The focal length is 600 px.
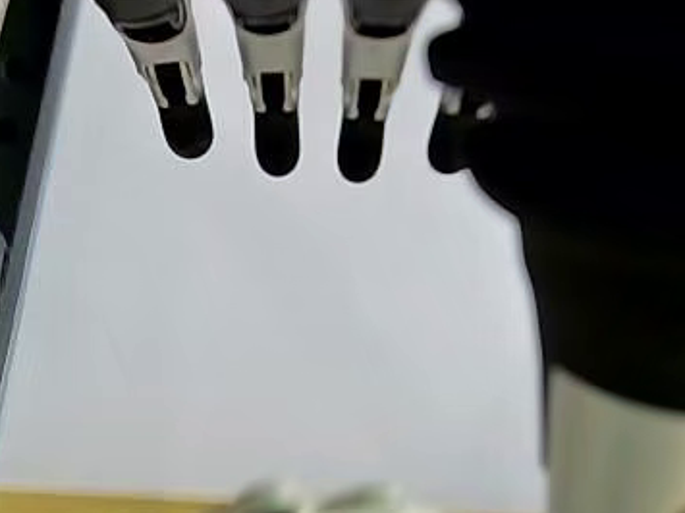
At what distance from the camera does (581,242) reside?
58mm

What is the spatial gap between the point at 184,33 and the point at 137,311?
0.12 m

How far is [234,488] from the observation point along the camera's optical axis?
0.20 metres

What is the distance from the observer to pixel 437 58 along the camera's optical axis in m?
0.07

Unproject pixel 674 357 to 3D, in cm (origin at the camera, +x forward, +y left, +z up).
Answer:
(6.0, -3.4, -1.0)

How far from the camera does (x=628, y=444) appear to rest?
0.227 ft

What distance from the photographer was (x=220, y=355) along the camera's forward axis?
21.8 cm

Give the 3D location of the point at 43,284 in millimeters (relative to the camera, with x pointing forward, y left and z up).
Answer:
(221, 107, -10)

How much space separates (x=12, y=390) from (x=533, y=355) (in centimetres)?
18.9

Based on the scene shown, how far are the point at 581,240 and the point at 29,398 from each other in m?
0.20

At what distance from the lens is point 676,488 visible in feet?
0.23

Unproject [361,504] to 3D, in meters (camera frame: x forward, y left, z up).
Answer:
(0.204, -0.007, -0.085)

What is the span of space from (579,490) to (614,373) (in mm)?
23

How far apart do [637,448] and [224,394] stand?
0.16m

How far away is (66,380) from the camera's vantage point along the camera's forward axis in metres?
0.21

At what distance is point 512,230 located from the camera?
0.850ft

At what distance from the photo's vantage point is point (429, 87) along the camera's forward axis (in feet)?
0.93

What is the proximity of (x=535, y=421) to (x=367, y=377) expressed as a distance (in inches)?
2.62
